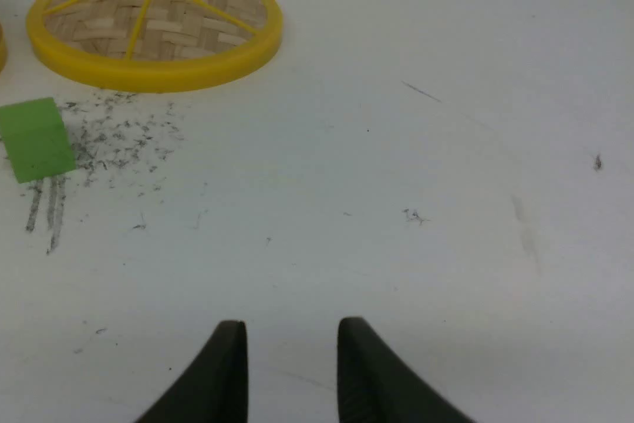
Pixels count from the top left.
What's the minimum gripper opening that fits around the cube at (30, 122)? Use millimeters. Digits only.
34

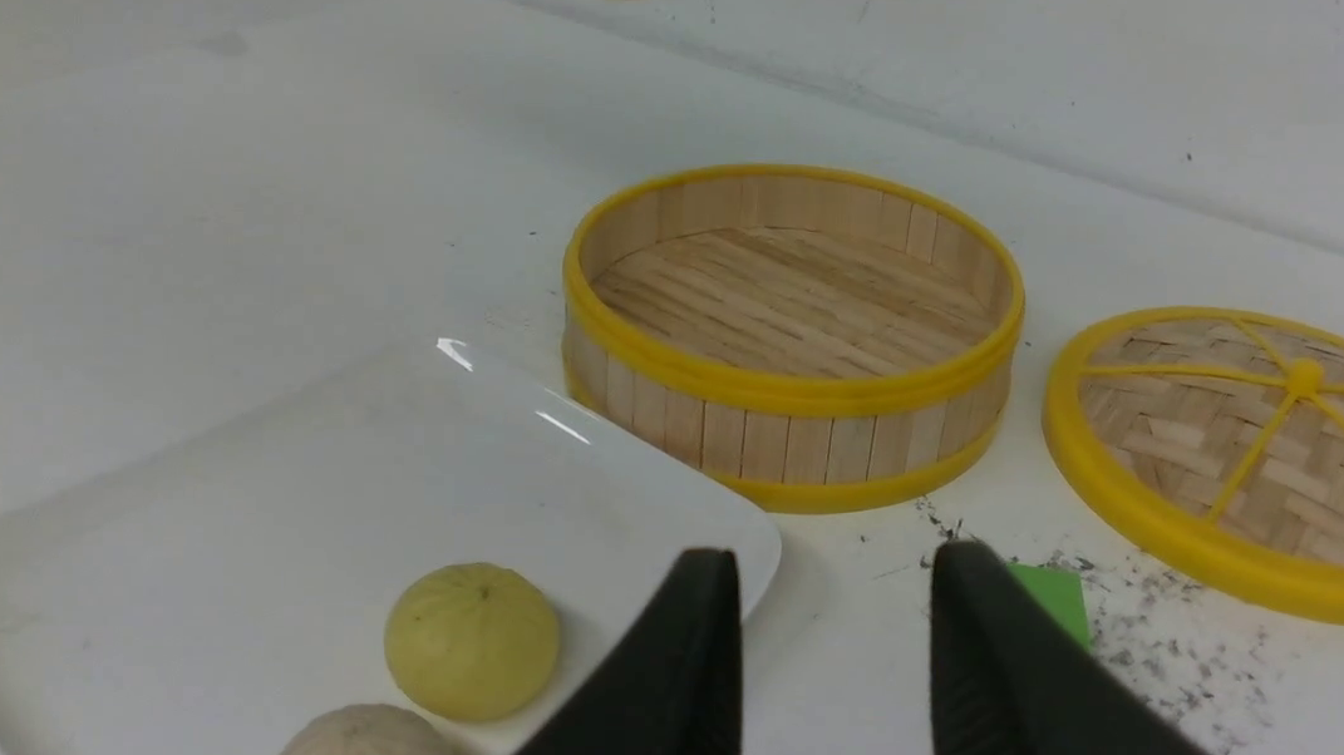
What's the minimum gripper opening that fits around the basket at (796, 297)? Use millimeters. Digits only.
201

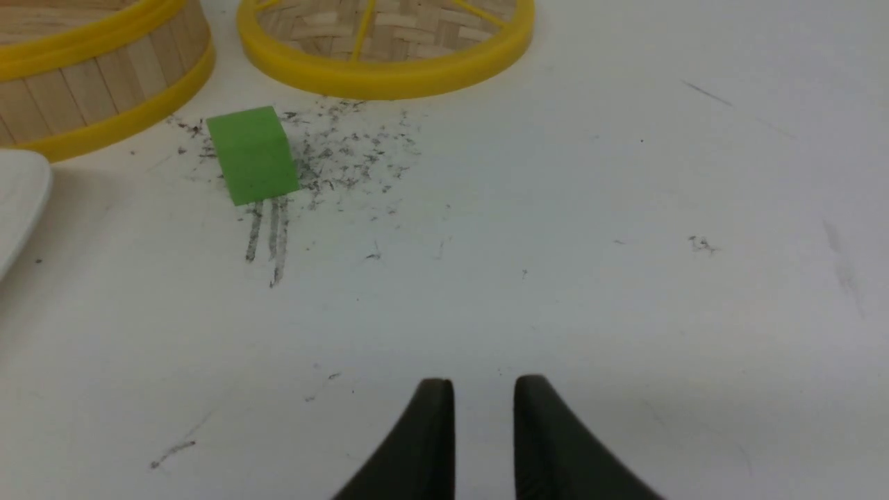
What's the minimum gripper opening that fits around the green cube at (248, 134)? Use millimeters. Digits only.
35

